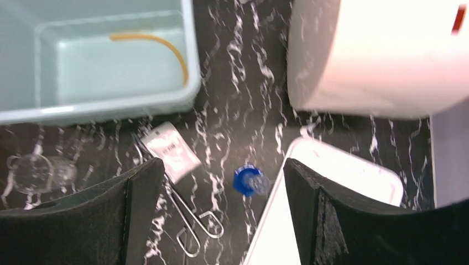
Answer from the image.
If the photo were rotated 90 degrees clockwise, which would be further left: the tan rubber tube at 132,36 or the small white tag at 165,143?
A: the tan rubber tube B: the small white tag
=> B: the small white tag
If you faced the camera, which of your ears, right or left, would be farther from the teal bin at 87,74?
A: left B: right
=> A: left
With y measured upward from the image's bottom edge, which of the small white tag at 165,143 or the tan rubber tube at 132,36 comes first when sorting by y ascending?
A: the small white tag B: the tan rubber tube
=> A: the small white tag
